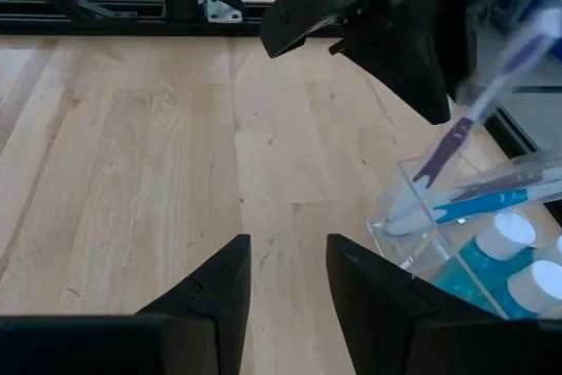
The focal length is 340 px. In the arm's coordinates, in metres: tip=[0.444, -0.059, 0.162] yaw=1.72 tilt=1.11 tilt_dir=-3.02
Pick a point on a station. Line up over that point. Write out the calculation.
Station: pixel (483, 229)
Where the gripper would land: below the picture
Gap right in the picture ≈ 0.130 m
Gap up in the picture ≈ 0.057 m
Picture right, in the arm's axes = (cos(yaw), sin(yaw)) = (cos(1.72), sin(1.72)) = (-0.149, 0.989)
Picture up, in the arm's axes = (-sin(yaw), cos(yaw)) = (-0.989, -0.149)
Move = gap right × picture right + gap up × picture up = 0.130 × (-0.149, 0.989) + 0.057 × (-0.989, -0.149) = (-0.076, 0.120) m
Goal = tip + move = (0.444, -0.059) + (-0.076, 0.120) = (0.368, 0.061) m
Distance to move = √((-0.076)² + 0.120²) = 0.142 m
Lined up already (within 0.02 m)? 0.142 ≥ 0.02, so no
